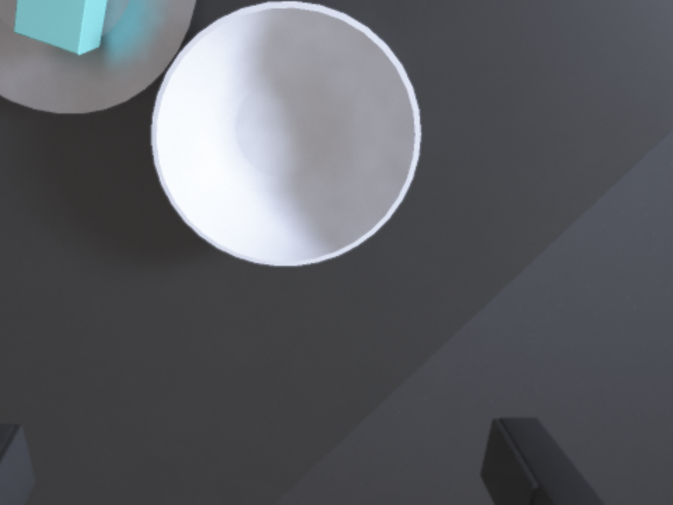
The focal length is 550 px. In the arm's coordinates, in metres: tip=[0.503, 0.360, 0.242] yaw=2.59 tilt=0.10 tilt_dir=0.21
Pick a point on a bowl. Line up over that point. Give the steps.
Bowl: pixel (286, 133)
Spot straight below the gripper: (284, 114)
Offset right in the image ≈ 0.001 m
Offset up in the image ≈ -0.013 m
Image right, in the arm's axes = (cos(yaw), sin(yaw)) = (cos(2.59), sin(2.59)) = (-0.852, 0.524)
Image up, in the arm's axes = (-sin(yaw), cos(yaw)) = (-0.524, -0.852)
Move = offset right × image right + offset up × image up = 0.001 × (-0.852, 0.524) + (-0.013) × (-0.524, -0.852) = (0.006, 0.012) m
Target = tip + move = (0.503, 0.360) + (0.006, 0.012) = (0.509, 0.372) m
Distance to move = √(0.006² + 0.012²) = 0.013 m
Lined up before the move (within 0.02 m)? 0.013 < 0.02, so yes
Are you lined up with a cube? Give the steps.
Cube: pixel (60, 6)
Spot straight below the gripper: (284, 114)
Offset right in the image ≈ -0.118 m
Offset up in the image ≈ 0.065 m
Image right, in the arm's axes = (cos(yaw), sin(yaw)) = (cos(2.59), sin(2.59)) = (-0.852, 0.524)
Image up, in the arm's axes = (-sin(yaw), cos(yaw)) = (-0.524, -0.852)
Move = offset right × image right + offset up × image up = -0.118 × (-0.852, 0.524) + 0.065 × (-0.524, -0.852) = (0.066, -0.117) m
Target = tip + move = (0.503, 0.360) + (0.066, -0.117) = (0.569, 0.243) m
Distance to move = √(0.066² + (-0.117)²) = 0.134 m
Lined up (within 0.02 m)? 0.134 ≥ 0.02, so no
